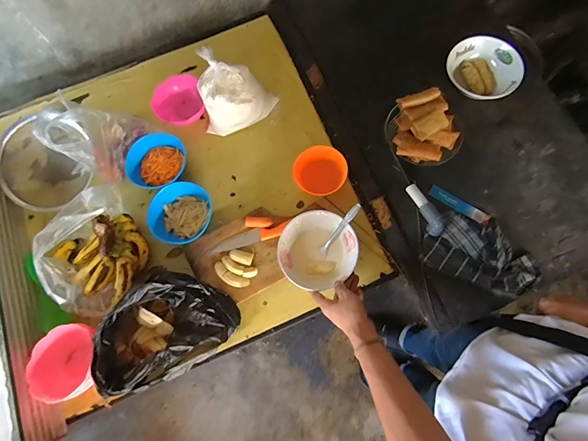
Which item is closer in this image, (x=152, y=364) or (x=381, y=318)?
(x=152, y=364)

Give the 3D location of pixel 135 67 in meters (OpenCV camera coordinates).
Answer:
(-0.441, -0.430, 0.966)

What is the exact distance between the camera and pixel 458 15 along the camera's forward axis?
1002 millimetres

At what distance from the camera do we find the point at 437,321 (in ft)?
2.191

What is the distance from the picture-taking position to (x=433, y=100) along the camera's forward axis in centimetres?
67.9

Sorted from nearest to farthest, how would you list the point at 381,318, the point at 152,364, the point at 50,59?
1. the point at 152,364
2. the point at 50,59
3. the point at 381,318

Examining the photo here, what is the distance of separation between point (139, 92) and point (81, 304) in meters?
0.552

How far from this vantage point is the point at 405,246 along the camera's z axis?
708 mm

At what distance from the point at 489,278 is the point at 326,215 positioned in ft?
1.165

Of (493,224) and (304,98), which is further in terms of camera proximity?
(304,98)

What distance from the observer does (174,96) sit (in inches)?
34.52

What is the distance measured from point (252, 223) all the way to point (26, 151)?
0.675 metres

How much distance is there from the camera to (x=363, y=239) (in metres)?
0.743

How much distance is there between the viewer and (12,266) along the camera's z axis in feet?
2.534

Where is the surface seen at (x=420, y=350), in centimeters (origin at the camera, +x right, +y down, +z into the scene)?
(42.6, 43.1, 112.7)

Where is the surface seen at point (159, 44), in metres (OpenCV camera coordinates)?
(-0.384, -0.508, 0.986)

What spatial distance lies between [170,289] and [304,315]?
27.0 cm

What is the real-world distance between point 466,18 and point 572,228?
726mm

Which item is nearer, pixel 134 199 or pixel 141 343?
pixel 141 343

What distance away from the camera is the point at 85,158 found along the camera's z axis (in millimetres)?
727

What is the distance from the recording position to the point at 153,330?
0.674m

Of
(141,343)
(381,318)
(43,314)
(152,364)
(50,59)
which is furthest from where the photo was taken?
(381,318)

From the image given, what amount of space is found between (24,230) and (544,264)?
118.1 cm
